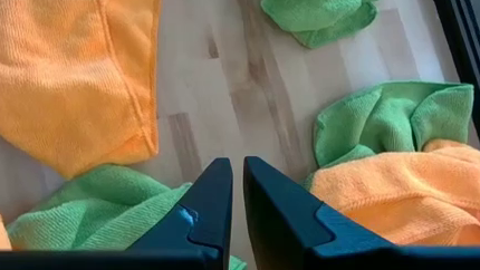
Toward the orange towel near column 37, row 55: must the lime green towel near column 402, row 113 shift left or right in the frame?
Left.
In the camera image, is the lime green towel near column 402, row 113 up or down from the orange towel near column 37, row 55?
Down.
